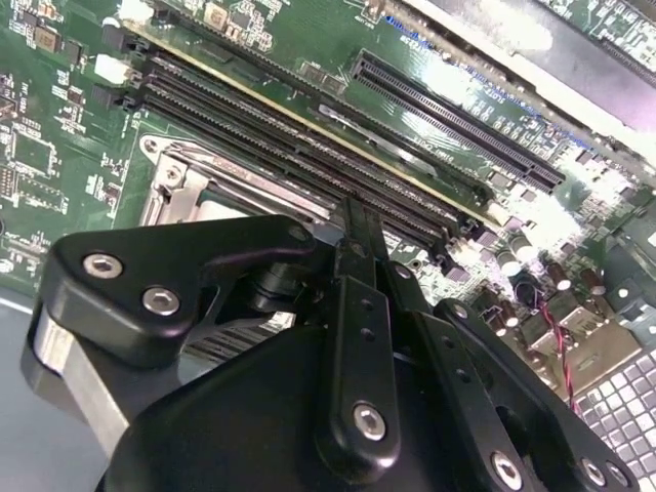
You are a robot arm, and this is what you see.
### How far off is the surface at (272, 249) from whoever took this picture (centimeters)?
10.4 centimeters, roughly.

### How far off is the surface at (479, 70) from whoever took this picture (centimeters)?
7.8 centimeters, roughly.

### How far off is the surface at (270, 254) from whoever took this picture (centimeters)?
10.3 centimeters, roughly.

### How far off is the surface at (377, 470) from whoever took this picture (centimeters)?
6.0 centimeters, roughly.

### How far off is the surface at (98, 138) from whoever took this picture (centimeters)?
16.8 centimeters, roughly.

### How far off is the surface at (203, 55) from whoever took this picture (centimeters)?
12.2 centimeters, roughly.

